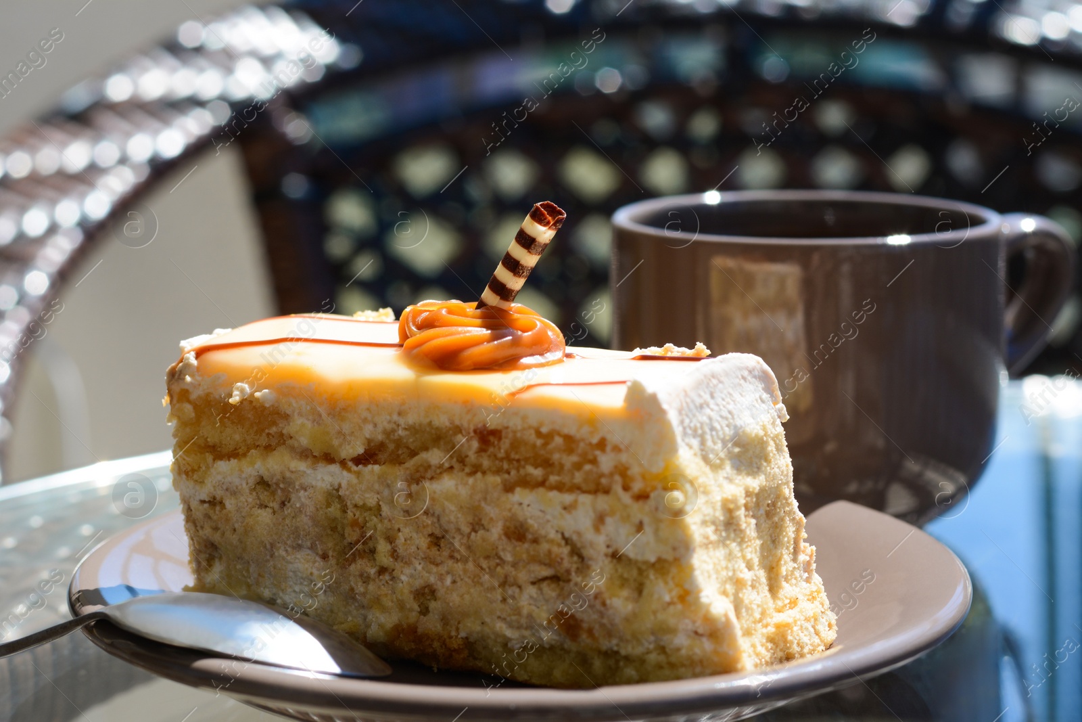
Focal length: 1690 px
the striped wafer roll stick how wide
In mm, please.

About 5 millimetres.

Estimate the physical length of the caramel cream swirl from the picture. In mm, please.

About 28 millimetres.

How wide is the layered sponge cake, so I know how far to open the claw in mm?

About 59 millimetres.

